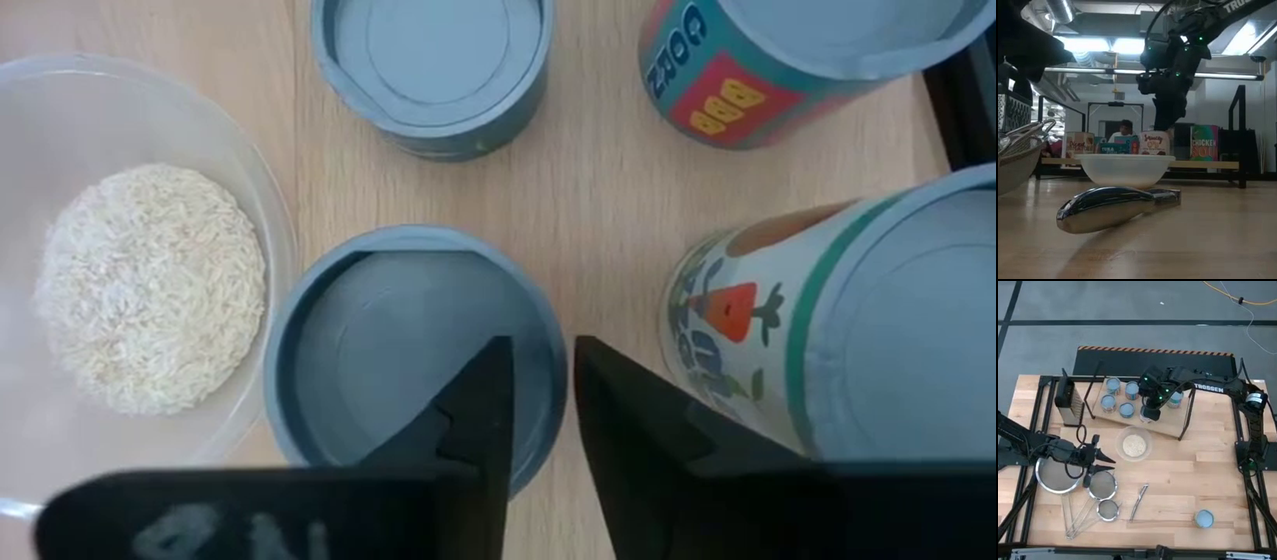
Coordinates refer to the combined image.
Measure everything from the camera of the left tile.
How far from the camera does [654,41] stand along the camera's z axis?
142 mm

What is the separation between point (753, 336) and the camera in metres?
0.092

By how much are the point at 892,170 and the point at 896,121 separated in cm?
1.5

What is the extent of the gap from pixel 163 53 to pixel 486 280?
19.5cm

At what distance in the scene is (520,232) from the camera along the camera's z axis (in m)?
0.161

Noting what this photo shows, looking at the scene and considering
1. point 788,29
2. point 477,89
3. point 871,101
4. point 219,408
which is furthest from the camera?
point 219,408

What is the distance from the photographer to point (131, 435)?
19.3 cm

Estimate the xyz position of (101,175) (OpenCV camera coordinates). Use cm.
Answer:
(-15.9, -4.2, 20.1)

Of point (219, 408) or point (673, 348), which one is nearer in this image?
point (673, 348)

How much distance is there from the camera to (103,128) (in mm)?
188

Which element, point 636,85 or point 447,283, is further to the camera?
point 636,85

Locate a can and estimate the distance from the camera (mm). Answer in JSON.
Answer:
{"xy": [412, 361], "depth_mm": 114}

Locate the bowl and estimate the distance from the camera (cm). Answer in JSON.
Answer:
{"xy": [140, 295], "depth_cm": 20.2}

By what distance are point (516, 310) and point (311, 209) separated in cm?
8.9

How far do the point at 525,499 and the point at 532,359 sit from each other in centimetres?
7.1

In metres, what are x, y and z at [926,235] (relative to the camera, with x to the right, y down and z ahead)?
(0.065, -0.007, 0.076)

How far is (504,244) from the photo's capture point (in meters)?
0.162

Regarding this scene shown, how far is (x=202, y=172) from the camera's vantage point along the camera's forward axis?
0.201 meters

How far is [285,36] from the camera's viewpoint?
0.209 metres
